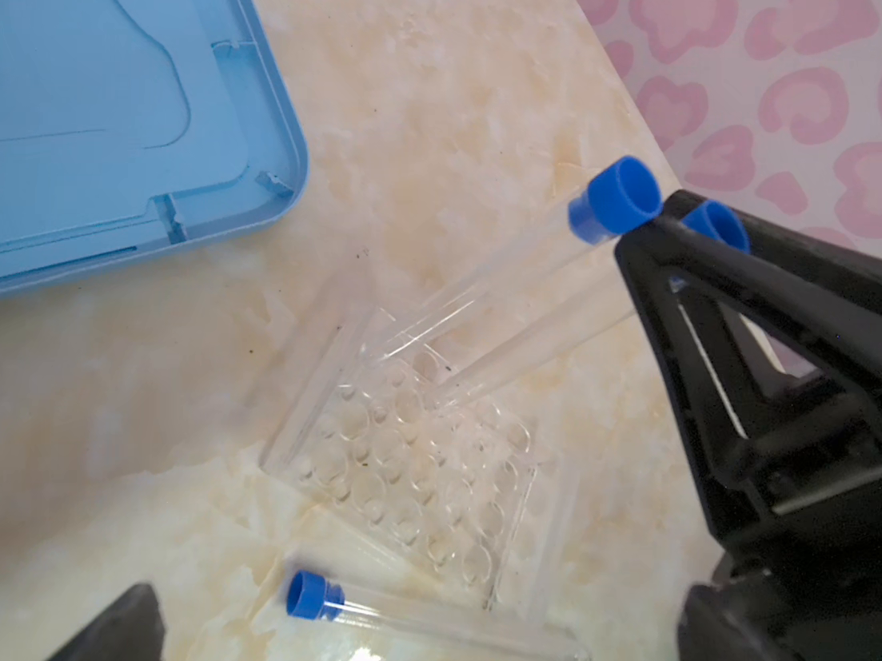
**If a ripple spread out evenly in all directions from the camera, which object would it pass first, the blue lid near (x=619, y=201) or the test tube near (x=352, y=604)? Format: JSON**
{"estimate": "the blue lid"}

**Which direction, left or right, would the blue lid need to go to end up on the other side of the test tube as seen by the camera? Format: JSON**
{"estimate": "left"}

**If the blue lid and the test tube swapped places, would the blue lid end up farther from the camera than it is now? Format: JSON**
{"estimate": "yes"}

**Compared with the test tube, does the blue lid have more room between it and the photo's bottom edge? Format: JSON**
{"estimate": "yes"}

**From the camera's viewpoint, should the test tube be moved right or left to close the sideways gap to the blue lid? Format: JSON**
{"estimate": "right"}

**Suppose the image is a map with north at the bottom. Is the blue lid north of the test tube? Format: JSON**
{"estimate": "no"}

